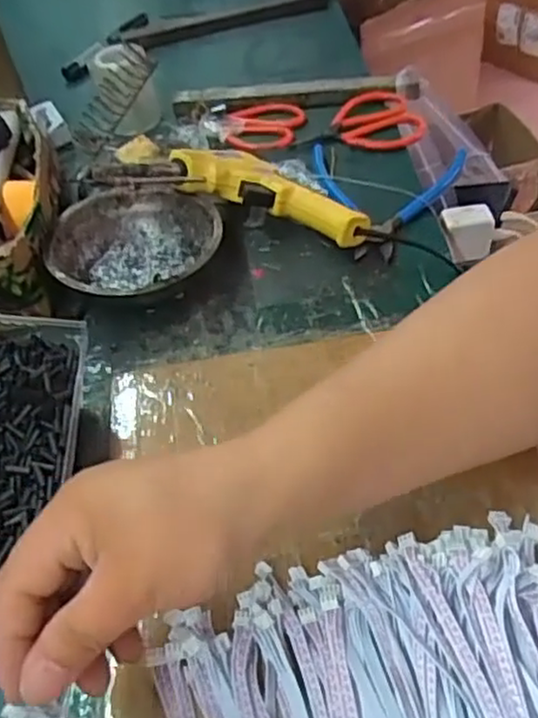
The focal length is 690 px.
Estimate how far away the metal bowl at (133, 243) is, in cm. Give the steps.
Edges: (48, 242), (221, 242)
Physical size: about 13.4 cm
Size in pixels = 221 - 48 = 173 px
Distance from the camera = focal length * physical size / size in pixels = 690 * 13.4 / 173 = 53.4 cm
